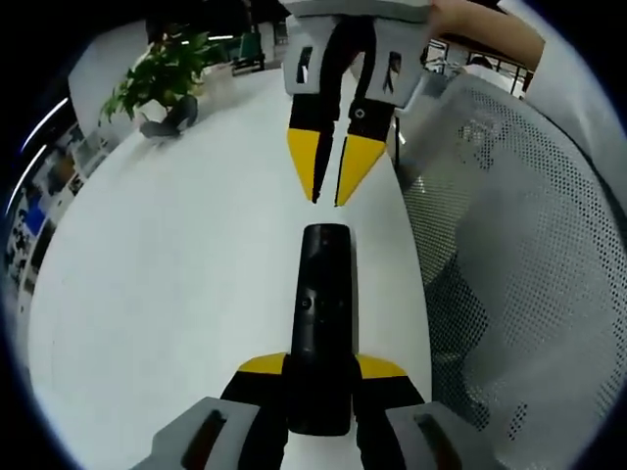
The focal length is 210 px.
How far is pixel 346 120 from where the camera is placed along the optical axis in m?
0.319

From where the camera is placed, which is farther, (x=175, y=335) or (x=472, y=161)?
(x=472, y=161)

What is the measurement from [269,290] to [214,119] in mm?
480

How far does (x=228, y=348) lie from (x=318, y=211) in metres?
0.141

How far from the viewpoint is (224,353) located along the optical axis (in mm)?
123

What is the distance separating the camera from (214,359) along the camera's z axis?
120 millimetres

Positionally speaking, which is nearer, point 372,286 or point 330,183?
point 372,286

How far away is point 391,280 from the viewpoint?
15.5 cm

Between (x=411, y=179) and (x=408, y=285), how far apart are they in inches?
5.65

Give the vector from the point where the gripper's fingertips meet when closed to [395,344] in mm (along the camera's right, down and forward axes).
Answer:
(51, 13, 4)

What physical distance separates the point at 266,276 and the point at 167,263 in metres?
0.113

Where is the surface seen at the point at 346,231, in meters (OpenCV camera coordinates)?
(0.015, -0.015, 0.145)

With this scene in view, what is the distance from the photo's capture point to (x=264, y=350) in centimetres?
12.7

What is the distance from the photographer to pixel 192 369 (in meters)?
0.114

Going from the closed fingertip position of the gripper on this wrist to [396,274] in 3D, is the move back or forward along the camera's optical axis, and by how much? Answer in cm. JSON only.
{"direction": "forward", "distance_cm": 3.3}

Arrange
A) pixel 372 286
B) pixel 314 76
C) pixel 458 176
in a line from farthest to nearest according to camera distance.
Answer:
pixel 458 176, pixel 372 286, pixel 314 76

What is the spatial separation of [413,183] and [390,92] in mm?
161

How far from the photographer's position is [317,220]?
18.7cm

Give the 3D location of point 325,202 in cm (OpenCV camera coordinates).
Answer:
(0.1, -5.0, 20.1)

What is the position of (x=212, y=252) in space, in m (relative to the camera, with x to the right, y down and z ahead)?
(-0.103, -0.001, 0.170)

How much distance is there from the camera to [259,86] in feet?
1.871

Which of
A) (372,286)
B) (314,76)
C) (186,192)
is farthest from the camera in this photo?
(186,192)

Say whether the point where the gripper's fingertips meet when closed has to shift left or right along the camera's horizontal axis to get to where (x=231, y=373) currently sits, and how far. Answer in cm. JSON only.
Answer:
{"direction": "left", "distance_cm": 6.2}

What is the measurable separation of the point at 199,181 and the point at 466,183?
32.1cm

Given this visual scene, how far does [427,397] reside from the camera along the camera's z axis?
10.4 cm

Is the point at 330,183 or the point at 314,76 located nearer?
the point at 314,76

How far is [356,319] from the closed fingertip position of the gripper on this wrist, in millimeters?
29
